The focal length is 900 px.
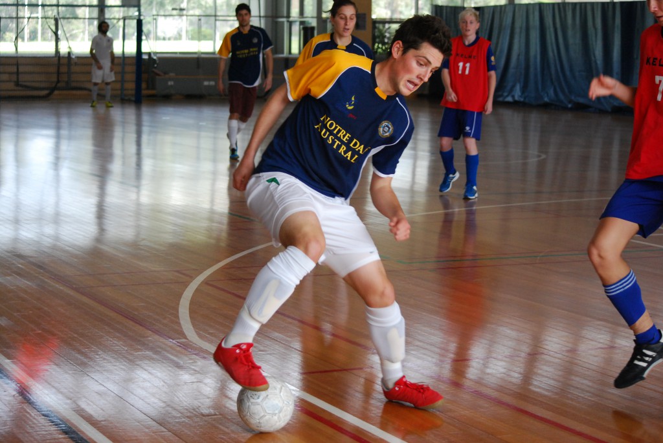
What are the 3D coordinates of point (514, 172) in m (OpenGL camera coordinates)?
(2.12, 0.57, -10.50)

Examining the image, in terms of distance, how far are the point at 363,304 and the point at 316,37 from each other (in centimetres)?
319

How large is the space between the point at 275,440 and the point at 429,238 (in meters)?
3.78

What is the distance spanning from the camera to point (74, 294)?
4.70 metres

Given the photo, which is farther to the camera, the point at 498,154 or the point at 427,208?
the point at 498,154

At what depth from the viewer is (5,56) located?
21.5 metres

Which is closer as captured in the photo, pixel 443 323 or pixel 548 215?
pixel 443 323

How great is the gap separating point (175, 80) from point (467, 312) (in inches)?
780

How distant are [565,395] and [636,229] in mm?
699

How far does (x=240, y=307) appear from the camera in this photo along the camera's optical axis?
4.55m

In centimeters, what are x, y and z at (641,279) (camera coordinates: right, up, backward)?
(189, -35, -552)

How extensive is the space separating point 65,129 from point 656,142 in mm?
11640

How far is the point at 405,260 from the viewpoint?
230 inches

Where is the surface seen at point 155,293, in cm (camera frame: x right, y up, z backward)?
(-93, -38, -477)

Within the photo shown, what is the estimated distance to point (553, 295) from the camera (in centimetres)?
506

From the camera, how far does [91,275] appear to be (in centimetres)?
514

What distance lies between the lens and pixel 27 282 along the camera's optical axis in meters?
4.91

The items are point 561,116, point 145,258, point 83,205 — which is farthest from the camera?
point 561,116

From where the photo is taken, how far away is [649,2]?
3432 mm

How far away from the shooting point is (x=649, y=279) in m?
5.53

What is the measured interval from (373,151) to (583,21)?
20.3m

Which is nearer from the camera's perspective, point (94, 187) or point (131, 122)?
point (94, 187)

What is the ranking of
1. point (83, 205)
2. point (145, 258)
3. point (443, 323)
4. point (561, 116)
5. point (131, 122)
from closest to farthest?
point (443, 323), point (145, 258), point (83, 205), point (131, 122), point (561, 116)
